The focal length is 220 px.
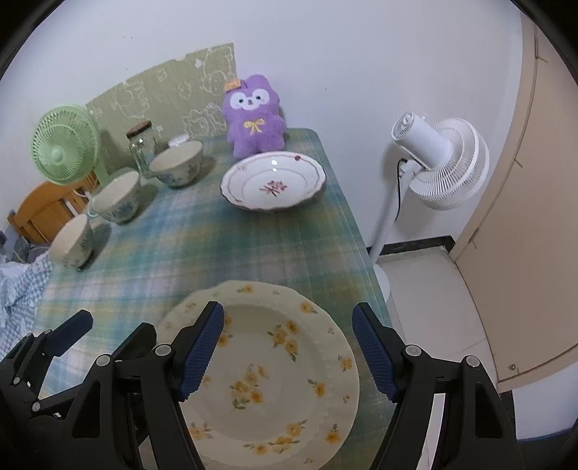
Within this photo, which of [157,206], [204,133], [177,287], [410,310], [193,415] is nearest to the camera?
[193,415]

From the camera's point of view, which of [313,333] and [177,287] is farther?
[177,287]

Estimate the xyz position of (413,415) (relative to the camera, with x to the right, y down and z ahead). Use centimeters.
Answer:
(3.7, 4.8, 4.3)

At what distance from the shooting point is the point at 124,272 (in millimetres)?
298

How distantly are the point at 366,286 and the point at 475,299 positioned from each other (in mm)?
1144

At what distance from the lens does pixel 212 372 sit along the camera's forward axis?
7.50 inches

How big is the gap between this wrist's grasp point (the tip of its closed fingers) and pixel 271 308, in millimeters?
83

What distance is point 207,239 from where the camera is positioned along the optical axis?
0.324 m

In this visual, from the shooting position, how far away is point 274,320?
207mm

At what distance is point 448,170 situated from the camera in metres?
0.427

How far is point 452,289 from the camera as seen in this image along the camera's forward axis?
958 millimetres

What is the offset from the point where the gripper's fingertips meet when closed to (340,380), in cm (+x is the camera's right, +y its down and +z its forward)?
(4.3, 7.3, 2.8)

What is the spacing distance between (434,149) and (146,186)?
722 mm

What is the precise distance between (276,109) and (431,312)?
3.558 feet

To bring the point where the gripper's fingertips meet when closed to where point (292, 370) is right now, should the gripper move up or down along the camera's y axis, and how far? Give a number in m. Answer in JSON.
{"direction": "down", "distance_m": 0.078}

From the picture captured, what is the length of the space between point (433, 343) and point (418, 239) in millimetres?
555

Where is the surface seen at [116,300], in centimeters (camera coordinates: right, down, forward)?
(-26.7, 8.1, 26.6)

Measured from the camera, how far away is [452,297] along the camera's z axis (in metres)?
0.932

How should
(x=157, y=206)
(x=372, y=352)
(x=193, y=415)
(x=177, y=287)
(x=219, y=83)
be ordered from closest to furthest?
(x=372, y=352) → (x=193, y=415) → (x=177, y=287) → (x=157, y=206) → (x=219, y=83)

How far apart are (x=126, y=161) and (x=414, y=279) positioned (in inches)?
53.85

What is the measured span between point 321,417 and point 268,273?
0.591 ft

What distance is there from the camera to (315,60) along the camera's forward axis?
414 mm

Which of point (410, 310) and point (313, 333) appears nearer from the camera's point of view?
point (313, 333)

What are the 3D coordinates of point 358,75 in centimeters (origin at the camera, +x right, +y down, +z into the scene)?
(19.2, -46.6, 44.6)

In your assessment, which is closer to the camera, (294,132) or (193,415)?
(193,415)

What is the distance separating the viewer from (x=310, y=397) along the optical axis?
16.2 cm

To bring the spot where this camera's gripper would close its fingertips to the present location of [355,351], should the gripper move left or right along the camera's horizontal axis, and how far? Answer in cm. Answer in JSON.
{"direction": "right", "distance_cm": 7.1}
